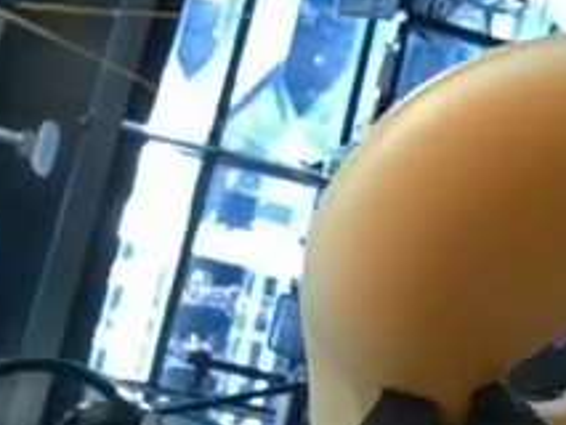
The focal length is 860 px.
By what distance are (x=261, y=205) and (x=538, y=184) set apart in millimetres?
4228

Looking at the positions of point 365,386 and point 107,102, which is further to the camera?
point 107,102

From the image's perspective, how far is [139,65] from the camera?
14.566ft

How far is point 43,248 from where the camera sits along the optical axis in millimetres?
4233

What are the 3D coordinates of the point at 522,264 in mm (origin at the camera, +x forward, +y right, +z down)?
(100, 28, 6)

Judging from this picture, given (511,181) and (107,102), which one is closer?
(511,181)

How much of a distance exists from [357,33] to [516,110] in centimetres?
450.0

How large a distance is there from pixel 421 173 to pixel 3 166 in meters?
4.38

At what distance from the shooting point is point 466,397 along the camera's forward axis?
98mm

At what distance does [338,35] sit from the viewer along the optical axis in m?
4.49

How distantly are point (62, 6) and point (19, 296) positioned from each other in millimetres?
1426

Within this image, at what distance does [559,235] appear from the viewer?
0.10 m

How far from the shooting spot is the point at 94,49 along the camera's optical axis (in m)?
4.44

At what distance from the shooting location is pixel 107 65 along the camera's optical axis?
4394 millimetres

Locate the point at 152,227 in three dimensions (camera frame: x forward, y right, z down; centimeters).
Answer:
(429.8, -61.5, 7.9)

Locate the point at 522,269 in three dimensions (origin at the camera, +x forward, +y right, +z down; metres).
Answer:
(0.100, 0.028, 0.007)

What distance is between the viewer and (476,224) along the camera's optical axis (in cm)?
9.9

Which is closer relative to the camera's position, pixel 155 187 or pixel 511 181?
pixel 511 181

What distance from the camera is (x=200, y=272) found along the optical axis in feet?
13.97
